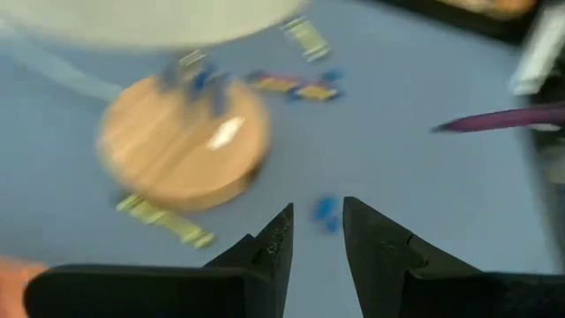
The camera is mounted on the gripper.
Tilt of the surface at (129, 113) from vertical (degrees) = 88
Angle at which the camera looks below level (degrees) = 57
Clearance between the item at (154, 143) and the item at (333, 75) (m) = 0.108
